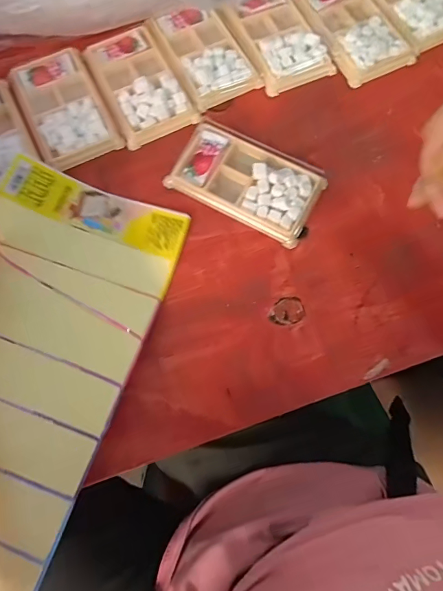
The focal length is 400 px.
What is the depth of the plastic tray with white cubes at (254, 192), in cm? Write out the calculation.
Opposite edges: (184, 147), (311, 211)
Physical size ~ 13.6 cm
Size in the image = sqrt((311 - 184)**2 + (211 - 147)**2) = 142 px
Depth = focal length * physical size / size in the image = 400 * 13.6 / 142 = 38.3 cm
